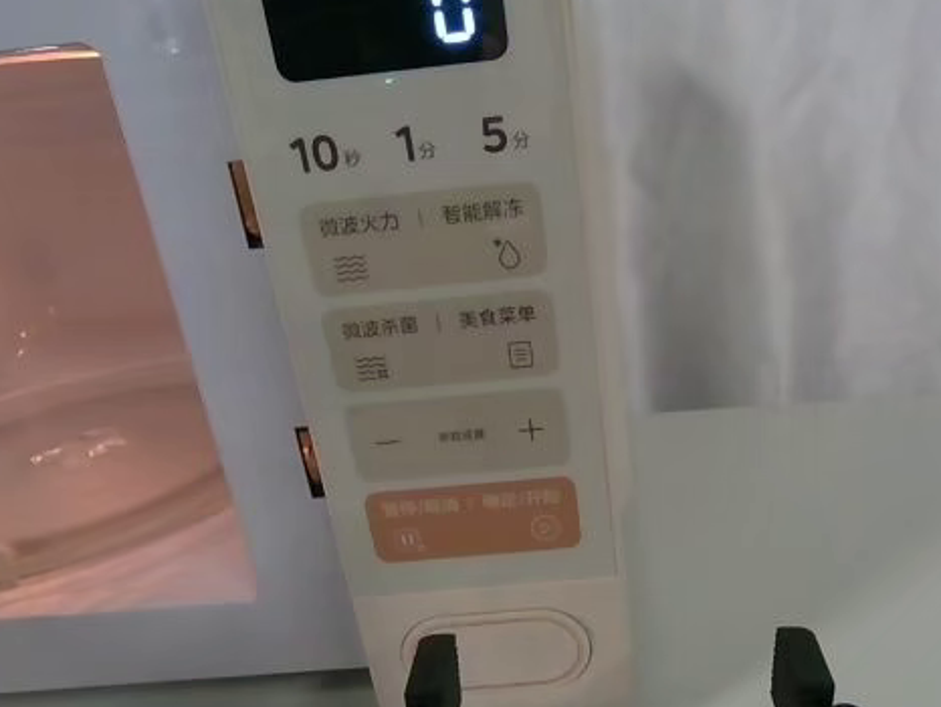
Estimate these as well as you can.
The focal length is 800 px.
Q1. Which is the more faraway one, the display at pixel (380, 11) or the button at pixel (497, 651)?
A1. the button

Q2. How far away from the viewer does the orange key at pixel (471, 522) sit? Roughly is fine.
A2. 222 mm

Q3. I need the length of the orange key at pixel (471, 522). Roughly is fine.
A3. 59 mm

